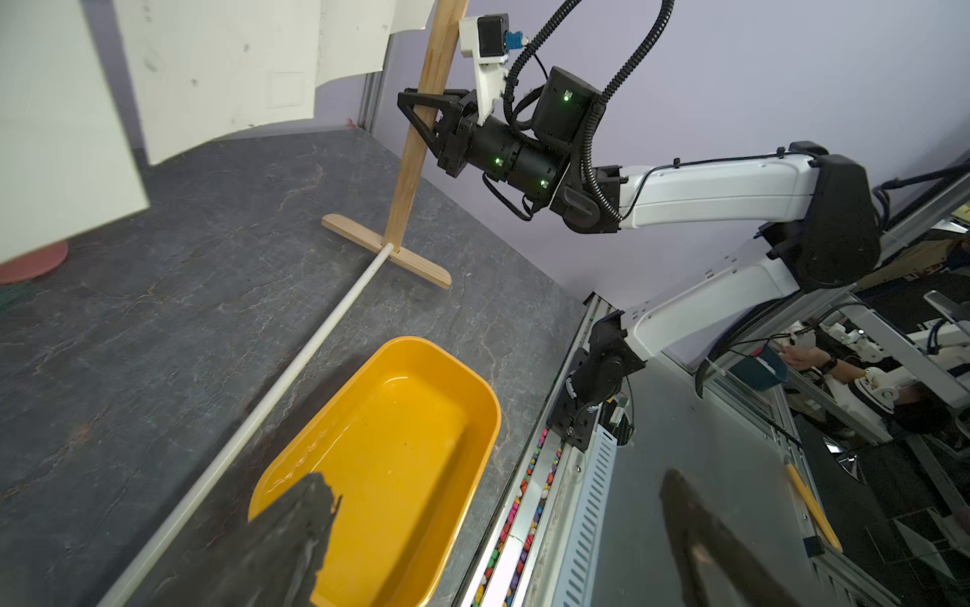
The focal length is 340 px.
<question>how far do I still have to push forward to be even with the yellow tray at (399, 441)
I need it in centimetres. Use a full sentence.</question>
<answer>The fingertips would draw even with the yellow tray at (399, 441) after a forward move of 22.2 centimetres.</answer>
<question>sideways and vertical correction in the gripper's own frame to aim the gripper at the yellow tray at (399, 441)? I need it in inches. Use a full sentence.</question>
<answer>In gripper coordinates, pointing the fingers straight at the yellow tray at (399, 441) calls for a shift of 4.1 inches to the left and 9.1 inches down.</answer>
